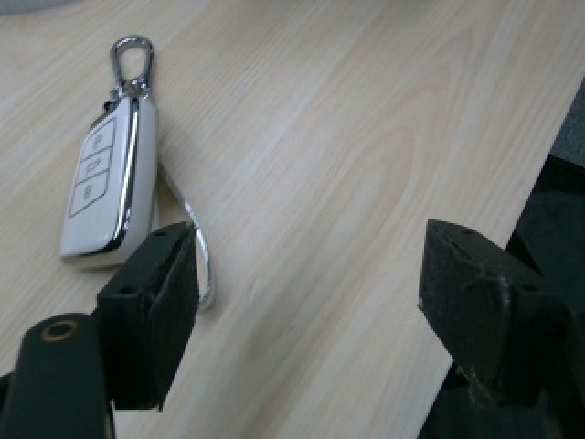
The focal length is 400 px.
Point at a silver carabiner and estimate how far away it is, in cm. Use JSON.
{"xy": [136, 41], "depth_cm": 20.7}
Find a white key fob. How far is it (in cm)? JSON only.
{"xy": [110, 214], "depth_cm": 14.3}
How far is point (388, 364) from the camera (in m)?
0.153
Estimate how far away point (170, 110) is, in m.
0.193
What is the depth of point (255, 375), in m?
0.150
